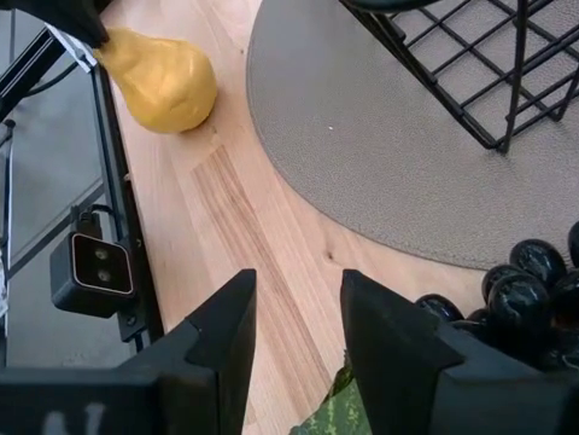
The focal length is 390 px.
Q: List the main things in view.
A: Gripper fingers, yellow object, grey mat, black wire basket, shiny black round objects, green patterned object, camera-like device, wooden tabletop
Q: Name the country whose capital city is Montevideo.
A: Montevideo is the capital of Uruguay.
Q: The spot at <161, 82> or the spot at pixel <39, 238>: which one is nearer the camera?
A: the spot at <161, 82>
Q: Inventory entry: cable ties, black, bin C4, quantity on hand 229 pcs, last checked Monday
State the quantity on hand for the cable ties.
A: 229 pcs
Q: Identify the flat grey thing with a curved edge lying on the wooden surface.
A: It looks like a round grey placemat.
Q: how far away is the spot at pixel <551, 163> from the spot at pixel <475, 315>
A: 8.3 cm
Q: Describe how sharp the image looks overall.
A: Slightly soft, low resolution
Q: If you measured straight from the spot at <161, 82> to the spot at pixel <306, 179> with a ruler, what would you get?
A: 12.7 cm
